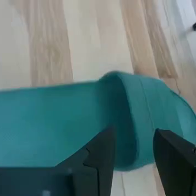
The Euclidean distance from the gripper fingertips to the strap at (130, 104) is 55 millimeters.
